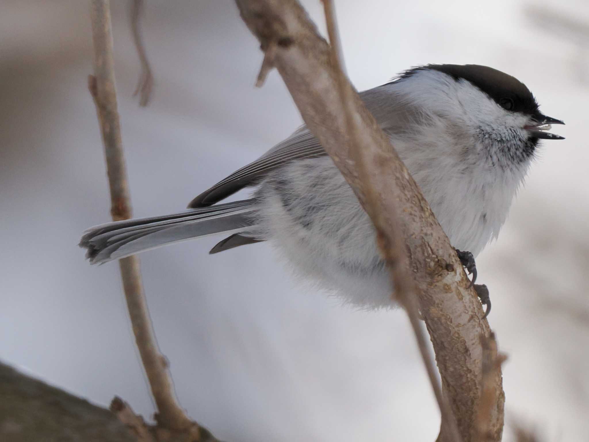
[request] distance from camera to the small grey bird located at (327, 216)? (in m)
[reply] About 0.210 m.
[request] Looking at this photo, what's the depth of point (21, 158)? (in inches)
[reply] Close to 11.3 in.
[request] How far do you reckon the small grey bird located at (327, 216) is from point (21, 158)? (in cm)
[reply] Around 12.6 cm.
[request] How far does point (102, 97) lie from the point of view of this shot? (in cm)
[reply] 19.5 cm, roughly.
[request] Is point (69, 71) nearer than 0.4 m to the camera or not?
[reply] yes
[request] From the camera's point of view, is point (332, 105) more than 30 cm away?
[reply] no
